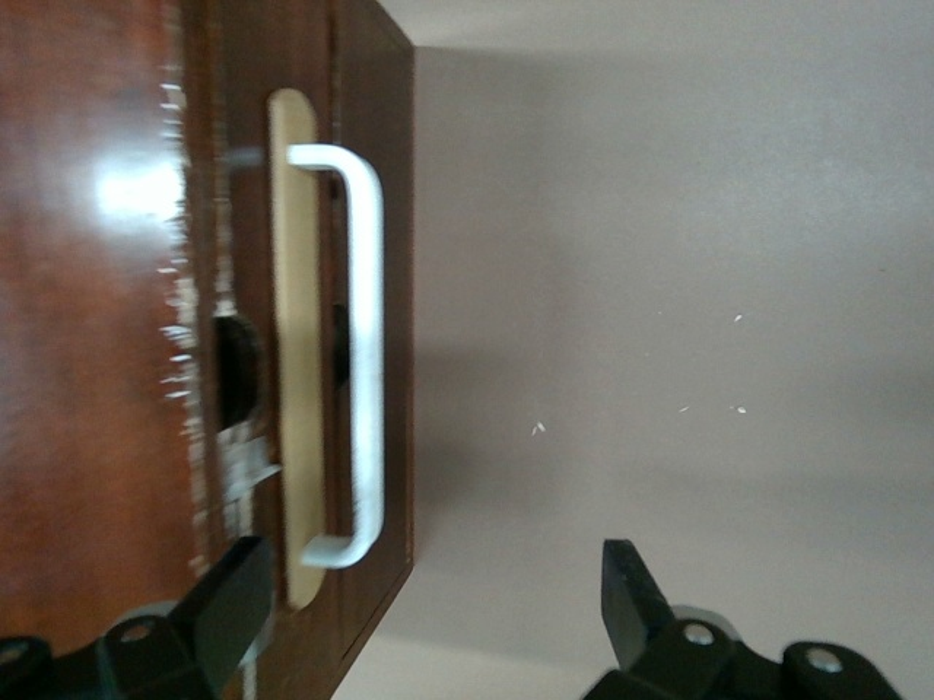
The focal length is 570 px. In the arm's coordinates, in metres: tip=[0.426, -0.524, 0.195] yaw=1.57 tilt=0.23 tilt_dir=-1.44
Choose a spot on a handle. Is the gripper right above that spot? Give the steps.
Handle: at (367, 352)
Spot straight below the gripper: (527, 414)
Offset right in the picture: about -0.040 m
Offset up in the picture: about 0.058 m
Picture right, in the arm's axes = (cos(yaw), sin(yaw)) = (cos(1.57), sin(1.57)) = (0.001, 1.000)
Picture up, in the arm's axes = (-sin(yaw), cos(yaw)) = (-1.000, 0.001)
Move = offset right * picture right + offset up * picture up = -0.040 * (0.001, 1.000) + 0.058 * (-1.000, 0.001) = (-0.058, -0.040) m
New position = tip + move = (0.426, -0.524) + (-0.058, -0.040) = (0.368, -0.564) m
Length of the move = sqrt((-0.058)^2 + (-0.040)^2) = 0.070 m
Lined up (within 0.02 m)? 0.070 >= 0.02, so no
